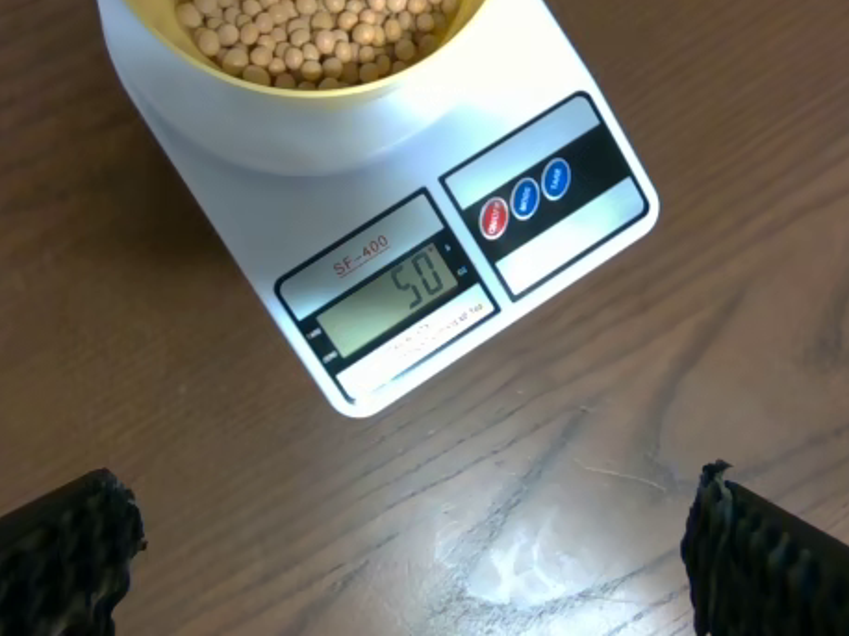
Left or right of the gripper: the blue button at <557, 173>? Right!
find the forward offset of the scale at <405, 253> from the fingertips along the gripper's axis That'd be 13.8 centimeters.
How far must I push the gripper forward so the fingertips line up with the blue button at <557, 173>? Estimated 15.7 centimeters.
